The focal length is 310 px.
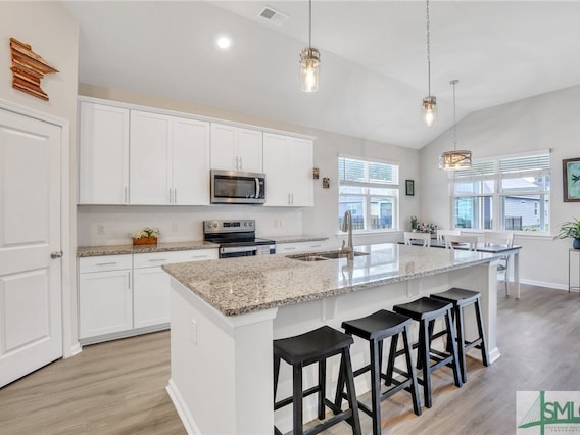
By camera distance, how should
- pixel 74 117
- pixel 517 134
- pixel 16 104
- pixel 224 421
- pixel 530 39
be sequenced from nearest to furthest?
pixel 224 421, pixel 16 104, pixel 74 117, pixel 530 39, pixel 517 134

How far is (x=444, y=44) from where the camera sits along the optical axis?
3795 millimetres

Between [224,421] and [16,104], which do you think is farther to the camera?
[16,104]

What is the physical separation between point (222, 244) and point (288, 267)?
1773mm

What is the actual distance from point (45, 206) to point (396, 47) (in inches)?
163

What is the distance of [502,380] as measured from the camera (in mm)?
2373

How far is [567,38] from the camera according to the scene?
3717mm

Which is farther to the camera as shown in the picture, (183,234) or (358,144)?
(358,144)

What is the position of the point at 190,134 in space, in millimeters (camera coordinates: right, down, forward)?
(-1216, -1018, 3823)

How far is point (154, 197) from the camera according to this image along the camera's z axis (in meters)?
3.62

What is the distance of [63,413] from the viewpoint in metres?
2.04

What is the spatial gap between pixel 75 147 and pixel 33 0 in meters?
1.15

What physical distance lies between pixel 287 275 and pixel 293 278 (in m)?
0.10

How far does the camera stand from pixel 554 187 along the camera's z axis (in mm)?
5160

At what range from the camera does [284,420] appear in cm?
184

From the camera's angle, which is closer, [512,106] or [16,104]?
[16,104]

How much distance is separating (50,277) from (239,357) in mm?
2319

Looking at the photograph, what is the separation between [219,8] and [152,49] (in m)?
0.84

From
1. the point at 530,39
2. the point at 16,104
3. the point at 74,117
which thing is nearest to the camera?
the point at 16,104

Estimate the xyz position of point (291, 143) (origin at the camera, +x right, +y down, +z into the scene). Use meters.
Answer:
(0.02, -1.12, 4.72)

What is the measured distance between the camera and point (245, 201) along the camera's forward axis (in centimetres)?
416

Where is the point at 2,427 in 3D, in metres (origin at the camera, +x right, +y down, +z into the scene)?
(-1.74, 1.27, 1.91)

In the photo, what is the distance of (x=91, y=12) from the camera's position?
9.43 ft
